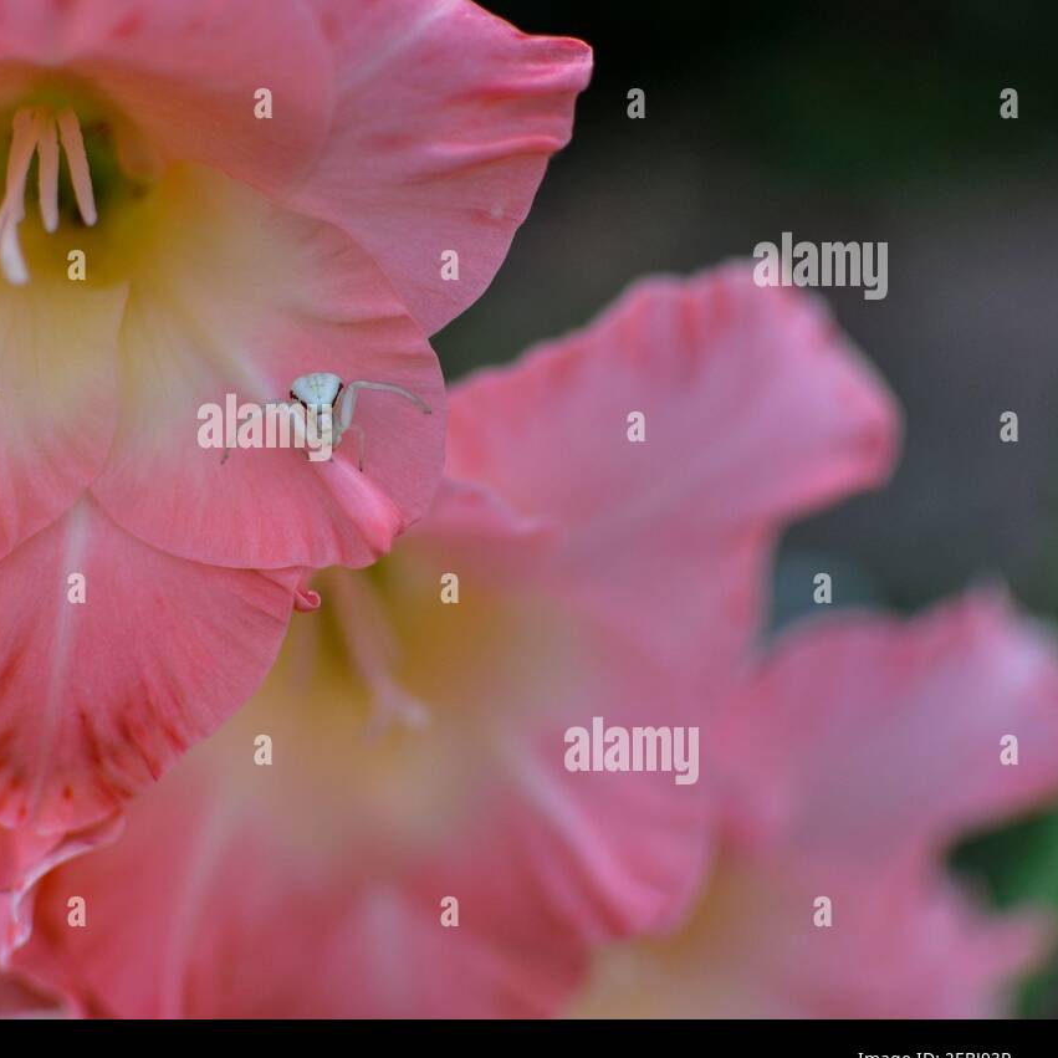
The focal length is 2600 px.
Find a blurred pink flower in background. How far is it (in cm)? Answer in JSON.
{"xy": [486, 695], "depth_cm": 30.0}
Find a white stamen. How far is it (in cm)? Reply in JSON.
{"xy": [11, 207], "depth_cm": 23.9}
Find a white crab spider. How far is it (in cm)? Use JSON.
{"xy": [330, 409], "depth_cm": 22.8}
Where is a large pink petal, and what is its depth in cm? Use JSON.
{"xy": [76, 27], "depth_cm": 21.6}
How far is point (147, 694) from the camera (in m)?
0.231
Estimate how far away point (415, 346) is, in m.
0.228
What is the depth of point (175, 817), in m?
0.278
